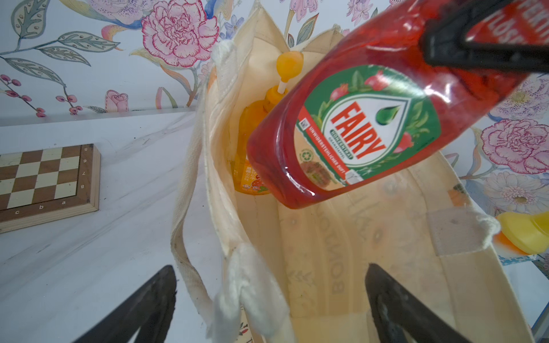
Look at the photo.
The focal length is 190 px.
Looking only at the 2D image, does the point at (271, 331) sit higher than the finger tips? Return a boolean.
False.
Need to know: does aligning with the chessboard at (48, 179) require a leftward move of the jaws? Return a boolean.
True
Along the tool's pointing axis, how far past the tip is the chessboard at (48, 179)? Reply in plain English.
Counting only the direction the gripper points, the chessboard at (48, 179) is ahead of the jaw tips by 0.209 m.
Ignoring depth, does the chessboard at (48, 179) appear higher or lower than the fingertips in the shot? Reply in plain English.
In the shot, the chessboard at (48, 179) appears higher than the fingertips.
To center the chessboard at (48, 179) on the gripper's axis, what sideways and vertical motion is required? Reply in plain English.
The sideways and vertical offset from the gripper's axis to the chessboard at (48, 179) is 0.364 m left and 0.070 m down.
